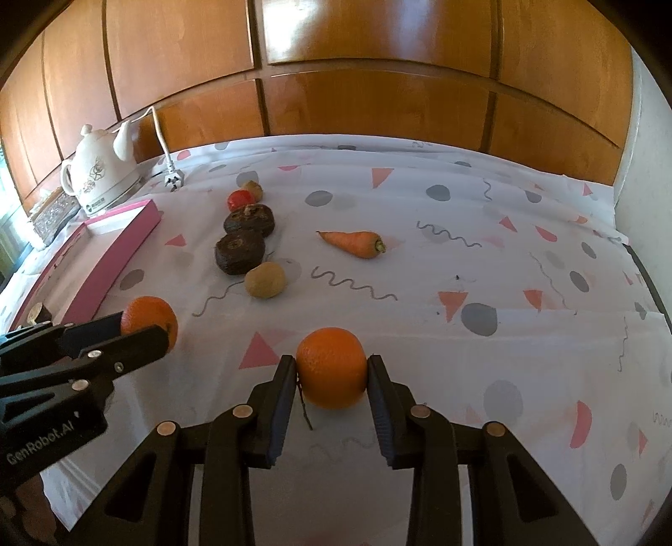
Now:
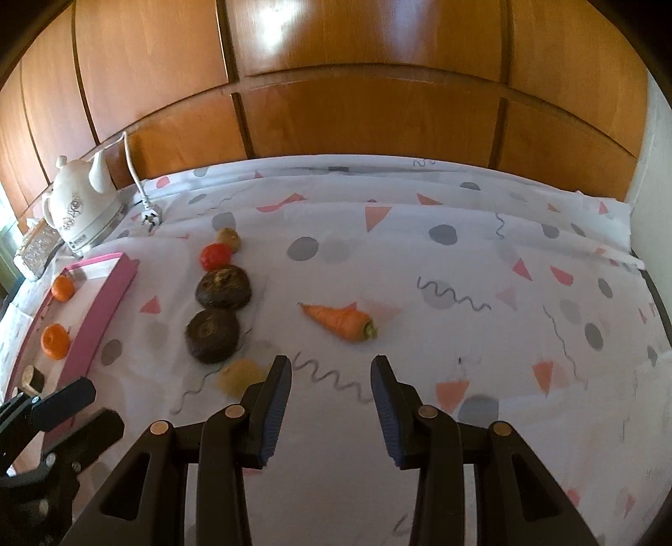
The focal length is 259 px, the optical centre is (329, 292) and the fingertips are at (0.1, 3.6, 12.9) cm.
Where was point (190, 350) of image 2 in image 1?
[218, 261]
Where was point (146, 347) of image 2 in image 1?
[170, 269]
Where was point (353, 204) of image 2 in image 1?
[361, 167]
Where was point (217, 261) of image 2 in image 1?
[244, 203]
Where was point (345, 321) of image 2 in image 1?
[358, 239]
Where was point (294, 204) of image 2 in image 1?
[310, 165]
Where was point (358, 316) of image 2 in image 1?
[368, 234]
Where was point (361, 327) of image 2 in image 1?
[372, 243]
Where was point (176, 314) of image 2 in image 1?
[201, 245]
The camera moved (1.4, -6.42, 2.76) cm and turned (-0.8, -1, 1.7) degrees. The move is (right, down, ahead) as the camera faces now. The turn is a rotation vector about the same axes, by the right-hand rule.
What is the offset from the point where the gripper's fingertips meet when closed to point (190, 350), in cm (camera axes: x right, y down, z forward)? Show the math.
In image 1: (218, 261)
Lens distortion: too large to triangulate
Estimated depth ≈ 16.0 cm
Right of the camera ≈ -9.8 cm
Down from the camera ≈ 4.1 cm
From the fingertips = (right, down, depth) - fingertips = (-9.8, 4.1, 16.0) - (0.1, 3.6, 12.9) = (-9.9, 0.5, 3.1) cm
Between the fingers? no
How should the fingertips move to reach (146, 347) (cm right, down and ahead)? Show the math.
In image 1: (170, 269)
Lens distortion: too large to triangulate
Estimated depth ≈ 17.6 cm
Right of the camera ≈ -15.6 cm
Down from the camera ≈ 4.6 cm
From the fingertips = (right, down, depth) - fingertips = (-15.6, 4.6, 17.6) - (0.1, 3.6, 12.9) = (-15.7, 1.0, 4.7) cm
Between the fingers? no
